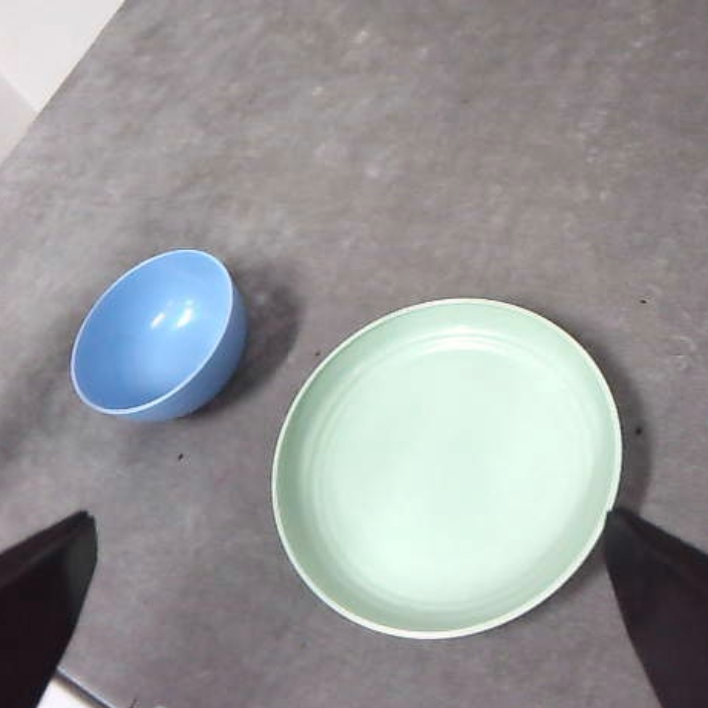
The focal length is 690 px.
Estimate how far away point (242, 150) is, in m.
0.636
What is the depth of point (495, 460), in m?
0.387
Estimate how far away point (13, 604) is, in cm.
9.7
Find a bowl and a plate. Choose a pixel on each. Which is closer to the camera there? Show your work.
Bowl: pixel (158, 348), depth ~ 53.7 cm
Plate: pixel (448, 460), depth ~ 39.8 cm
Comparison: 39.8 < 53.7
Closer: plate
